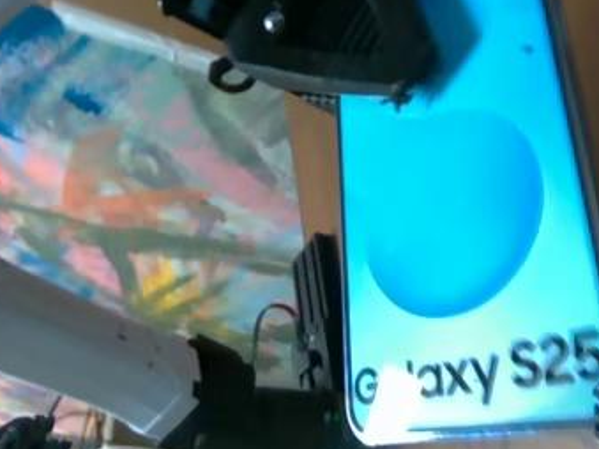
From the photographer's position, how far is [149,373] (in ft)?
1.300

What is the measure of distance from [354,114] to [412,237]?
0.048 meters

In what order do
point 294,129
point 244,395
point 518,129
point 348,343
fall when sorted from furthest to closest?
1. point 294,129
2. point 244,395
3. point 348,343
4. point 518,129

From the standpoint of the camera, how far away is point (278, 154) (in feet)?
3.387

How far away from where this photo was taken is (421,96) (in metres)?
0.149

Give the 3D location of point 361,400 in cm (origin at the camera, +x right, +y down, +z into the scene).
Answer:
(1.5, 4.3, 14.0)

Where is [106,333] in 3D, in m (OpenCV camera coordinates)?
(-0.129, 0.073, 0.386)

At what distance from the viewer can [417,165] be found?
0.476 ft

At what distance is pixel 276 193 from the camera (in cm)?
111.0

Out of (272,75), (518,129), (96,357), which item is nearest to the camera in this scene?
(518,129)

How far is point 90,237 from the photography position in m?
1.166

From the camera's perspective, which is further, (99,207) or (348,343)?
(99,207)

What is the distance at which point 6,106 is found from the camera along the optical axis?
0.907 m

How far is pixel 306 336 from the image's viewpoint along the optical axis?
559 millimetres

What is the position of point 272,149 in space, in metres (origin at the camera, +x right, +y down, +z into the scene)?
(-0.046, -0.133, 1.023)

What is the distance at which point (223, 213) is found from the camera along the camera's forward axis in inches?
44.99

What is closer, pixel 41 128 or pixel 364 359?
pixel 364 359

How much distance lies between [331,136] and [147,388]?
385 millimetres

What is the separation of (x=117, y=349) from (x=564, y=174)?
1.107 feet

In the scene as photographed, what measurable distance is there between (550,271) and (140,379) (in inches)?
13.26

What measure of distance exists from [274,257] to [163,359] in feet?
2.814

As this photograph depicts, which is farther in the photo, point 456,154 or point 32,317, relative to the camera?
point 32,317
